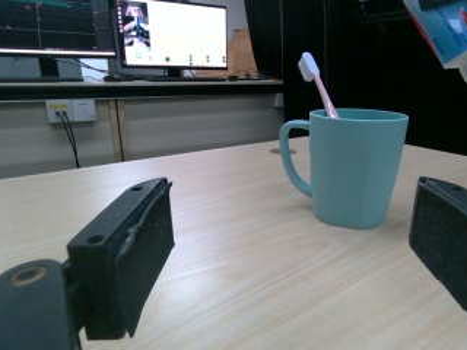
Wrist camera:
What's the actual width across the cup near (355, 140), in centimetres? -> 10.9 cm.
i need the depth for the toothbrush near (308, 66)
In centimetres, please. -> 33.2 cm.
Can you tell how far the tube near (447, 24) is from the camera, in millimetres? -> 281 mm.
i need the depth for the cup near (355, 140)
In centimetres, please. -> 25.8 cm.
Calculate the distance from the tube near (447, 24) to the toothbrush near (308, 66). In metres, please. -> 0.129 m.
